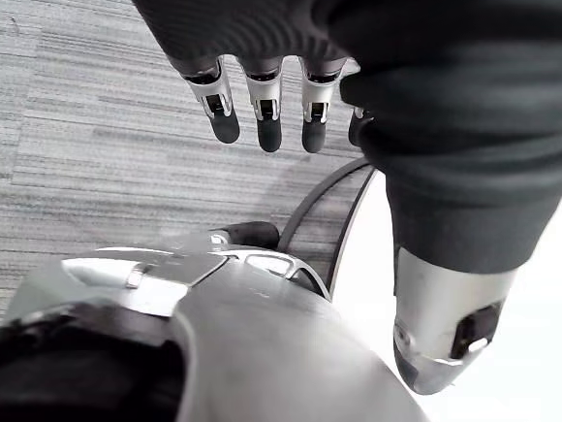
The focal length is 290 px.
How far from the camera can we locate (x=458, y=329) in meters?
0.072

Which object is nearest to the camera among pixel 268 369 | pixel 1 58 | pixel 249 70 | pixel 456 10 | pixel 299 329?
pixel 456 10

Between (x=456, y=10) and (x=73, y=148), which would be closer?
(x=456, y=10)

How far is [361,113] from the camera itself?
6.40 inches

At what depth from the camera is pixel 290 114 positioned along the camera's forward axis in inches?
24.85

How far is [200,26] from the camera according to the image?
0.278 feet

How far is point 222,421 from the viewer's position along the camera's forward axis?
0.208 ft

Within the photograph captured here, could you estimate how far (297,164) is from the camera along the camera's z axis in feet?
2.029

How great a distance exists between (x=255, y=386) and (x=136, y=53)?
67.5 centimetres

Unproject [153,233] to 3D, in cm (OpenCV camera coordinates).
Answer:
(-23.1, 4.1, 55.2)

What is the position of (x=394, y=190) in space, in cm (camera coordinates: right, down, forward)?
(2.6, -0.5, 6.6)

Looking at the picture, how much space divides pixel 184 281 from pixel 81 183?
534 mm

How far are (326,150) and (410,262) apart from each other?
58.5 centimetres

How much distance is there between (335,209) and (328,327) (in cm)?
49.9

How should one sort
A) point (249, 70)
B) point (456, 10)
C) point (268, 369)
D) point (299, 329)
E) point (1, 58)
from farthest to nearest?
point (1, 58)
point (249, 70)
point (299, 329)
point (268, 369)
point (456, 10)

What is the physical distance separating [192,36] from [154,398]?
0.100m

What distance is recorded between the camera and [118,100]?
575mm

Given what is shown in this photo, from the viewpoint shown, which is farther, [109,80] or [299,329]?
[109,80]

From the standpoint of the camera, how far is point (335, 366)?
0.092 meters

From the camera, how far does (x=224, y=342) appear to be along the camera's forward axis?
8.9 cm

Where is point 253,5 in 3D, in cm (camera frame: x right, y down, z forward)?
(-0.6, -4.9, 7.2)

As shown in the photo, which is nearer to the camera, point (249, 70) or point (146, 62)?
point (249, 70)

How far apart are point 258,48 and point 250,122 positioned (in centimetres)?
54.1
